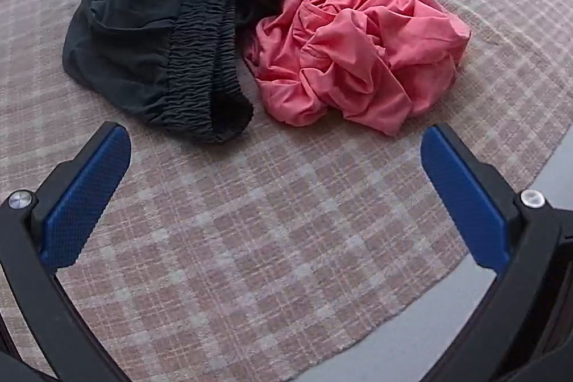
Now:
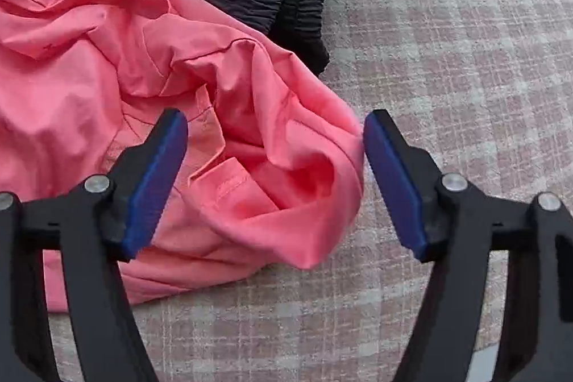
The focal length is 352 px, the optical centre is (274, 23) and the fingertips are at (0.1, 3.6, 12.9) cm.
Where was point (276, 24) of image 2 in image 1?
[213, 95]
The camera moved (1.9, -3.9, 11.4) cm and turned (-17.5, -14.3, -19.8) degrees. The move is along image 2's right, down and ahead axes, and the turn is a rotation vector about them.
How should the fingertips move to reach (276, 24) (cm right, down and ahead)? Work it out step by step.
Same point in image 1: (213, 95)
Lens distortion: small
Without the rotation = (213, 95) rotated by (17.5, 14.3, 19.8) degrees = (299, -22)
Disparity in y = -22 - 24 = -46 px
Pixels from centre = -22 - 23 = -45 px
Depth = (focal length * move down - pixels from centre * move ahead) / disparity = (352 * (-3.9) - (-45) * 11.4) / (-46) = (-1372.8 - (-513)) / (-46) = -859.8 / (-46) = 18.7 cm
Right of the camera = (x - centre x) * depth / focal length = (276 - 274) * 18.7 / 352 = 0.1 cm
Down from the camera = (y - centre y) * depth / focal length = (24 - 23) * 18.7 / 352 = 0.1 cm
Offset = (right, down, depth) - fingertips = (0.1, 0.1, 18.7) - (0.1, 3.6, 12.9) = (0.0, -3.5, 5.8) cm
Would the fingertips close on that exact spot? no
